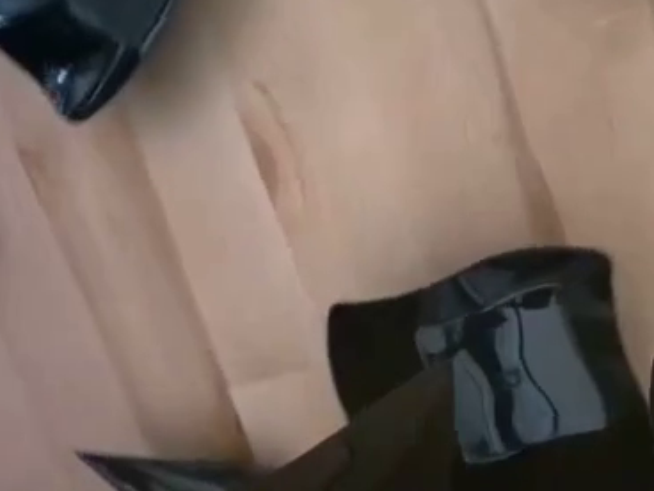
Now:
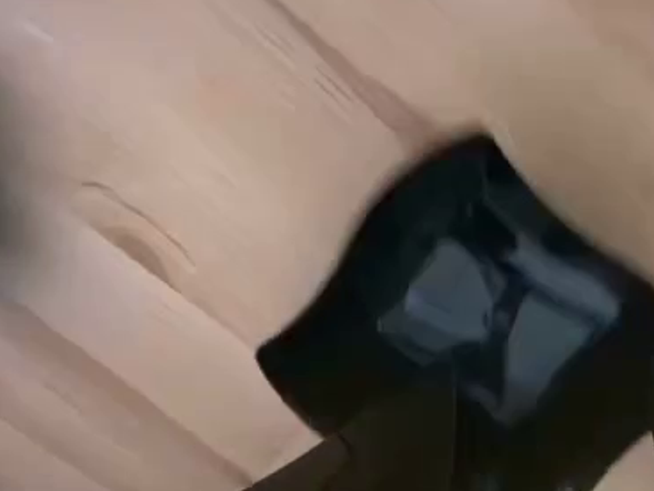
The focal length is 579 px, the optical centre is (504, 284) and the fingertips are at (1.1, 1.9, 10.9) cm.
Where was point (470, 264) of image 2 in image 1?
[515, 332]
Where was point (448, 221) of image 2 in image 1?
[525, 294]
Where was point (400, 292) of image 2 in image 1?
[448, 318]
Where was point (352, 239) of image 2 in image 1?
[455, 272]
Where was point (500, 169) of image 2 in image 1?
[598, 285]
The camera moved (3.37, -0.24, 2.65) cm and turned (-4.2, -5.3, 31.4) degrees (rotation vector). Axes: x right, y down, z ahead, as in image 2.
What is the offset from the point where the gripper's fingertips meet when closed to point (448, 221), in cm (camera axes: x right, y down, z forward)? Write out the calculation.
Same point in image 1: (525, 294)
Lens distortion: small
Corrected for the turn = (525, 294) rotated by (4.2, 5.3, -31.4) degrees = (567, 227)
Shift in x = 567 - 448 = 119 px
Pixels from centre = 567 - 504 = 63 px
Depth = (focal length * move right - pixels from centre * move ahead) / shift = (579 * 3.37 - 63 * 2.65) / 119 = (1951.23 - 166.95) / 119 = 1784.28 / 119 = 15.0 cm
Right of the camera = (x - centre x) * depth / focal length = (448 - 504) * 15.0 / 579 = -1.5 cm
Down from the camera = (y - centre y) * depth / focal length = (221 - 284) * 15.0 / 579 = -1.6 cm
Offset = (right, down, depth) - fingertips = (-1.5, -1.6, 15.0) - (1.1, 1.9, 10.9) = (-2.6, -3.5, 4.1) cm
If I closed now, would that point be between the fingertips? no
